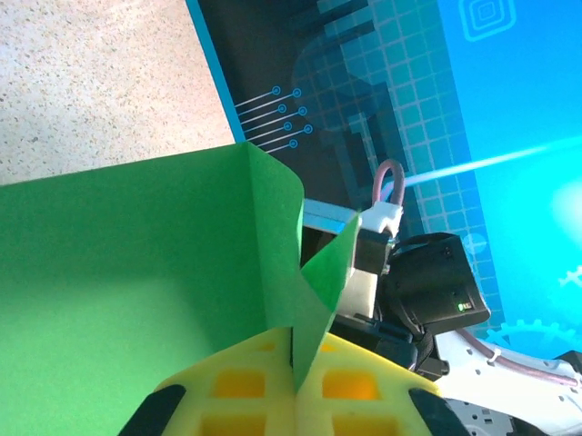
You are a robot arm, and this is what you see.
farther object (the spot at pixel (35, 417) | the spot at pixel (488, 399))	The spot at pixel (488, 399).
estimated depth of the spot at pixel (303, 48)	68 cm.
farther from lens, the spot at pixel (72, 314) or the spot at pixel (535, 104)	The spot at pixel (535, 104).
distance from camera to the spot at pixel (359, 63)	66 cm.
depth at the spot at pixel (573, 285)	64 cm.
